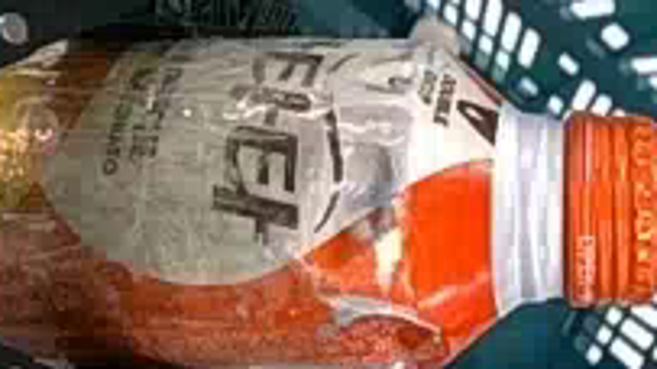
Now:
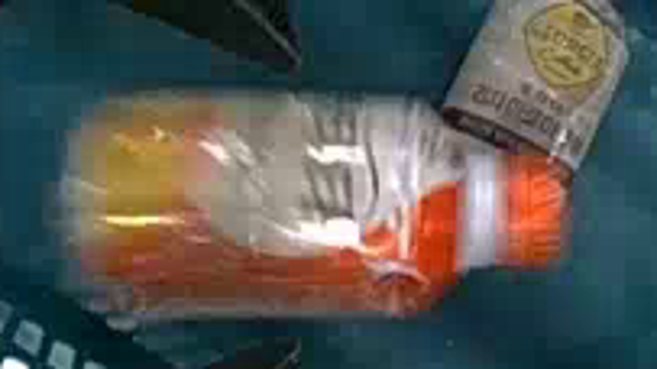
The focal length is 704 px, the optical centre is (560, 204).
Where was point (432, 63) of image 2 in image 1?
hidden
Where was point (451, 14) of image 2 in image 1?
hidden
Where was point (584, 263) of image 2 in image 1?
hidden
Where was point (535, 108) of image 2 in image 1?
hidden
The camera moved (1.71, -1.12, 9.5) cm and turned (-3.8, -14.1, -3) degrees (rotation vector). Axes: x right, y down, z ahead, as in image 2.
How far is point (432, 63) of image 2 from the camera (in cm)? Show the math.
Same point in image 1: hidden, so can't triangulate
Depth ≈ 32.9 cm
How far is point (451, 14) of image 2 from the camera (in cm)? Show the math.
Same point in image 1: hidden, so can't triangulate
Depth ≈ 33.1 cm
